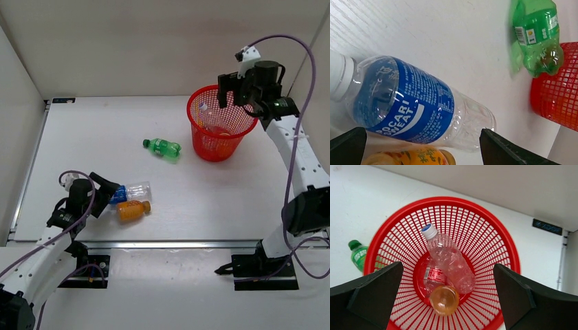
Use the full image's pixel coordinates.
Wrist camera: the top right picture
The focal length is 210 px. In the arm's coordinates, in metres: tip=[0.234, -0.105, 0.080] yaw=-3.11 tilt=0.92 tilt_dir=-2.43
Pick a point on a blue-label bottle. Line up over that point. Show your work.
Blue-label bottle: at (403, 106)
Where the gripper would land: (416, 129)
Error right in the picture ≈ -0.011 m
Error up in the picture ≈ 0.021 m
Picture right, in the arm's axes = (cos(yaw), sin(yaw)) = (cos(-3.11), sin(-3.11)) = (-1.000, -0.032)
Picture up, in the arm's axes = (-sin(yaw), cos(yaw)) = (0.032, -1.000)
Move = error right × picture right + error up × picture up = -0.011 × (-1.000, -0.032) + 0.021 × (0.032, -1.000) = (0.012, -0.021) m
Target = tip + move = (0.234, -0.105) + (0.012, -0.021) = (0.246, -0.126) m
Length of the move = √(0.012² + (-0.021)²) = 0.024 m
Already lined up (within 0.02 m)? 0.024 ≥ 0.02, so no
